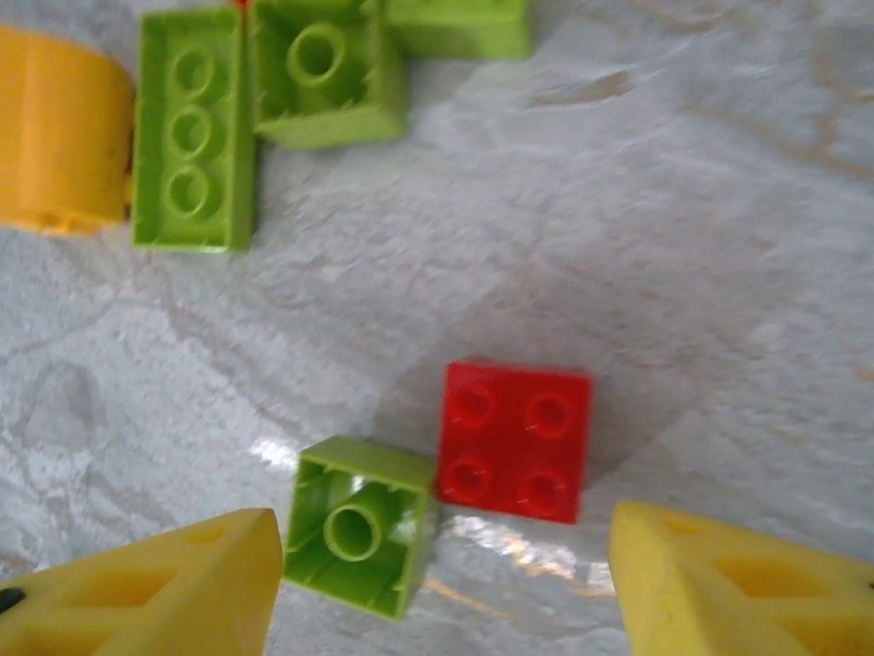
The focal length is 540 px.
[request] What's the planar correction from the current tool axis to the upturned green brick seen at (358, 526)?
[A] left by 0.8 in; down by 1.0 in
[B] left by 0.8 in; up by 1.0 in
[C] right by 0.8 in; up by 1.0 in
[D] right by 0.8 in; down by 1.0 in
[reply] A
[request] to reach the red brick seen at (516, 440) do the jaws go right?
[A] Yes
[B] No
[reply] A
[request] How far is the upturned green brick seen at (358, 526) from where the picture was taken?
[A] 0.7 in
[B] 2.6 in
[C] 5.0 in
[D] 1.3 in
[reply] C
